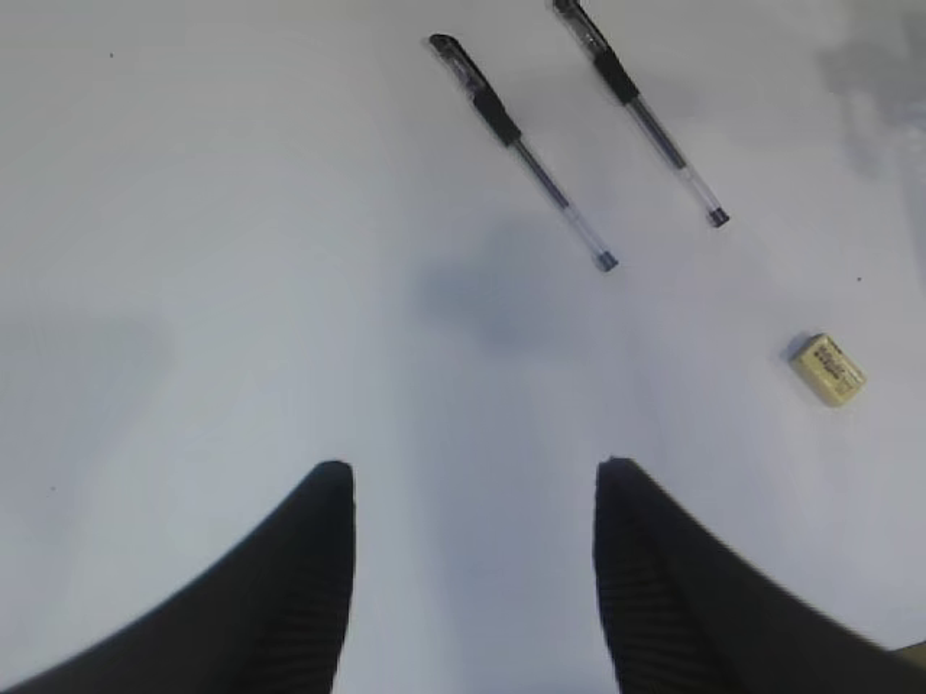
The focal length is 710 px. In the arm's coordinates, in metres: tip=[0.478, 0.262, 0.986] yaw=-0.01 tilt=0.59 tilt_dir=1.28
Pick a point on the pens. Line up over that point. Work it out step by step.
Pens: pixel (521, 149)
Going straight down, the gripper lands at: (383, 481)
Gap right in the image ≈ 0.065 m
Gap up in the image ≈ 0.168 m
Image right, in the arm's axes = (cos(yaw), sin(yaw)) = (cos(-0.01), sin(-0.01)) = (1.000, -0.010)
Image up, in the arm's axes = (-sin(yaw), cos(yaw)) = (0.010, 1.000)
Move = gap right * image right + gap up * image up = 0.065 * (1.000, -0.010) + 0.168 * (0.010, 1.000) = (0.067, 0.167) m
New position = tip + move = (0.478, 0.262) + (0.067, 0.167) = (0.545, 0.429) m
Distance to move = sqrt(0.067^2 + 0.167^2) = 0.180 m
Lined up before the move (within 0.02 m)? 0.180 >= 0.02, so no
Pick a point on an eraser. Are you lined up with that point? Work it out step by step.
Eraser: pixel (828, 367)
Going straight down, the gripper lands at: (383, 481)
Gap right in the image ≈ 0.223 m
Gap up in the image ≈ 0.059 m
Image right, in the arm's axes = (cos(yaw), sin(yaw)) = (cos(-0.01), sin(-0.01)) = (1.000, -0.010)
Image up, in the arm's axes = (-sin(yaw), cos(yaw)) = (0.010, 1.000)
Move = gap right * image right + gap up * image up = 0.223 * (1.000, -0.010) + 0.059 * (0.010, 1.000) = (0.224, 0.057) m
New position = tip + move = (0.478, 0.262) + (0.224, 0.057) = (0.702, 0.319) m
Distance to move = sqrt(0.224^2 + 0.057^2) = 0.231 m
Lined up (within 0.02 m)? 0.231 >= 0.02, so no
